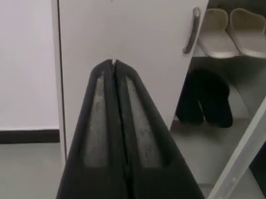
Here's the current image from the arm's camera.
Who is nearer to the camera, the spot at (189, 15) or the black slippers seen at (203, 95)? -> The spot at (189, 15).
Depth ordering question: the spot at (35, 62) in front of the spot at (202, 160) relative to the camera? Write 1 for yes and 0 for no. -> 1
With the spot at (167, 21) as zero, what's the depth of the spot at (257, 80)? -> 35.8 cm.
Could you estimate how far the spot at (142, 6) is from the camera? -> 54.3 cm.
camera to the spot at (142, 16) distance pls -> 55.9 cm.
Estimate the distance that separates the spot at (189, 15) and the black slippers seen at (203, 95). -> 43.8 cm.
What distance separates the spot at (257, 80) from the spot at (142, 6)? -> 52.3 cm.
